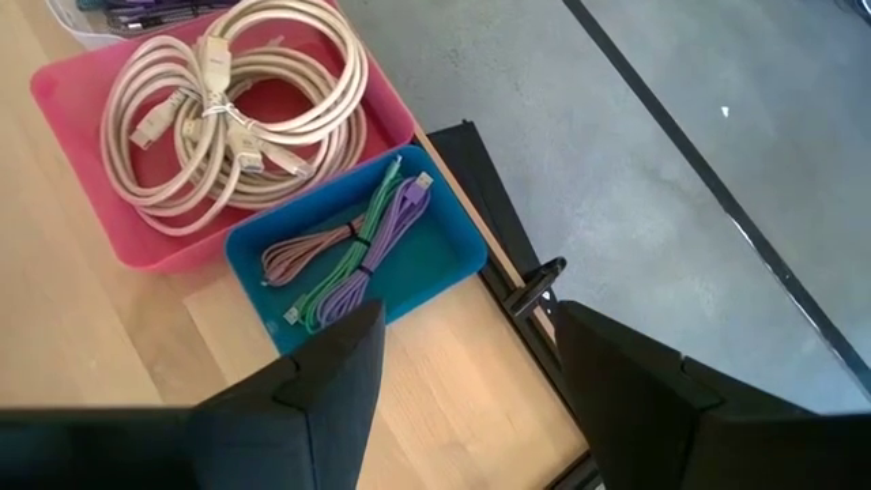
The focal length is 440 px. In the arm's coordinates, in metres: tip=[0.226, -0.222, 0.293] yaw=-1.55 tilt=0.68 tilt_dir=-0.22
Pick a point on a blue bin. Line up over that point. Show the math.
Blue bin: at (433, 251)
Where the gripper would land: (379, 364)
Error right in the image ~ 0.047 m
Error up in the image ~ 0.106 m
Image right, in the arm's axes = (cos(yaw), sin(yaw)) = (cos(-1.55), sin(-1.55)) = (0.021, -1.000)
Image up, in the arm's axes = (-sin(yaw), cos(yaw)) = (1.000, 0.021)
Move = error right * image right + error up * image up = 0.047 * (0.021, -1.000) + 0.106 * (1.000, 0.021) = (0.107, -0.045) m
Target = tip + move = (0.226, -0.222) + (0.107, -0.045) = (0.333, -0.267) m
Distance to move = sqrt(0.107**2 + (-0.045)**2) = 0.116 m
Lined up already (within 0.02 m)? 0.116 >= 0.02, so no
